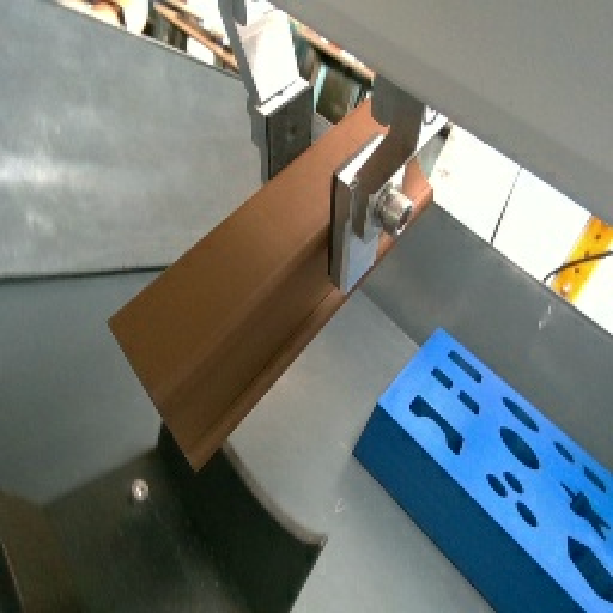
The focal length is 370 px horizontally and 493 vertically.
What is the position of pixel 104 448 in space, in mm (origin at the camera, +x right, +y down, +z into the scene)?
(-129, 71, 245)

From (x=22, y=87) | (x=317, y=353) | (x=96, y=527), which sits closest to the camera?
(x=96, y=527)

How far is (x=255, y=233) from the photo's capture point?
5.78 inches

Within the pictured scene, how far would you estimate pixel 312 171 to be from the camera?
16.6 centimetres

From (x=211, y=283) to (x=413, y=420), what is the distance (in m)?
0.244

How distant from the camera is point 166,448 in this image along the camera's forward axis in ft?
0.807

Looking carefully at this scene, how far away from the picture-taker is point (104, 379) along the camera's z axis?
0.282 m

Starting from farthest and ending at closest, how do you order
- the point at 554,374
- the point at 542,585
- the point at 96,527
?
the point at 554,374 → the point at 542,585 → the point at 96,527

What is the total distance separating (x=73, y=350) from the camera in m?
0.288

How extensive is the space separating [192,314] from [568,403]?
0.517m

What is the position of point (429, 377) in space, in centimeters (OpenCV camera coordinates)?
(13.9, 5.7, 39.6)

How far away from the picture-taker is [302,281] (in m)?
0.153

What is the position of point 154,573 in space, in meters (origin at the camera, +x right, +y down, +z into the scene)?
(-0.079, 0.109, 0.201)

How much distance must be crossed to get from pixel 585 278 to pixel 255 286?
543mm

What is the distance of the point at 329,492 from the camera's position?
0.302 meters

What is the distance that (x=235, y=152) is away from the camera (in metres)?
0.518

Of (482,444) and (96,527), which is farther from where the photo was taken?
(482,444)

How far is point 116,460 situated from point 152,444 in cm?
2.5

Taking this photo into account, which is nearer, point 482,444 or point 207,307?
point 207,307

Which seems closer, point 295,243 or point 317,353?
point 295,243

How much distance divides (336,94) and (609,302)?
183.2 cm

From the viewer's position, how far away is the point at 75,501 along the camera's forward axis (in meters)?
0.208

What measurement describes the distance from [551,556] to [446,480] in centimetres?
8.5
